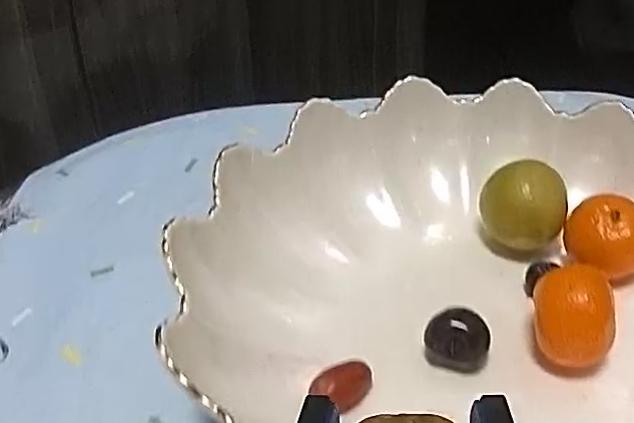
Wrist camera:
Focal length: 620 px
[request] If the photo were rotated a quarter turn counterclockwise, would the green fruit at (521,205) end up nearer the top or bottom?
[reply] top
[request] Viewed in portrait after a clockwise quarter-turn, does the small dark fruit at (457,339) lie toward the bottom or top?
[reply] bottom
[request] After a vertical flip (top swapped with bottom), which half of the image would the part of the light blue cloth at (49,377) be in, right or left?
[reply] left
